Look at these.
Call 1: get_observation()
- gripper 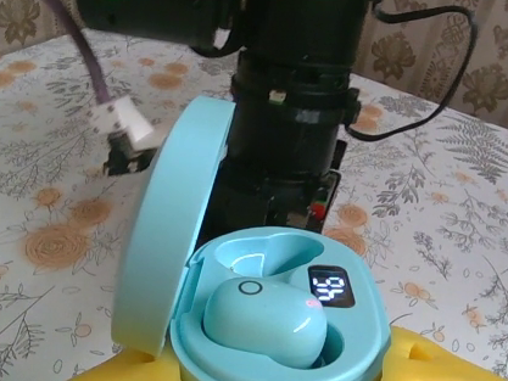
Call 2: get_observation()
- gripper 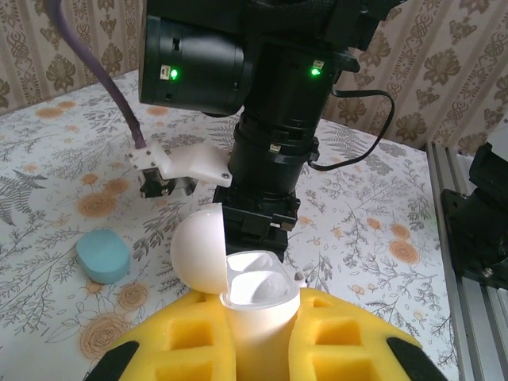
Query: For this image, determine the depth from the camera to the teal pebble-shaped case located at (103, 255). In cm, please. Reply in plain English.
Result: From the viewpoint of this photo, the teal pebble-shaped case located at (103, 255) is 29.8 centimeters away.
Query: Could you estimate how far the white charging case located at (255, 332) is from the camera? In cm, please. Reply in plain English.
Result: Relative to the camera, the white charging case located at (255, 332) sits at a depth of 7.1 centimeters.
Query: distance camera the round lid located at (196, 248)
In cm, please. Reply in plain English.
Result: Looking through the camera, the round lid located at (196, 248) is about 7.1 centimeters away.
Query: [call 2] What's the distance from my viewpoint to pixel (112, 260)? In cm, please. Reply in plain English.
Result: Along the camera's viewing axis, pixel (112, 260) is 29.6 centimeters out.
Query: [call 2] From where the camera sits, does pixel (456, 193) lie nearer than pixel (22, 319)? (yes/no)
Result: no
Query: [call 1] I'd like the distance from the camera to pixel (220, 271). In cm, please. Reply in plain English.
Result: Measured from the camera, pixel (220, 271) is 9.8 centimeters away.
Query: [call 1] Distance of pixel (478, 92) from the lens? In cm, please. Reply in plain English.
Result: From where the picture was taken, pixel (478, 92) is about 66.4 centimeters away.
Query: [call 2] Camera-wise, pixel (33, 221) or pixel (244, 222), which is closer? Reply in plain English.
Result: Of pixel (33, 221) and pixel (244, 222), the shallower in depth is pixel (244, 222).
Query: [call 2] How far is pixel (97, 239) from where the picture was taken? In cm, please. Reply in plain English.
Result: Pixel (97, 239) appears at a camera distance of 31.1 centimeters.
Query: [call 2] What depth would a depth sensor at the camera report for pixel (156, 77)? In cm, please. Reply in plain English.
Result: The camera's distance to pixel (156, 77) comes out to 16.1 centimeters.
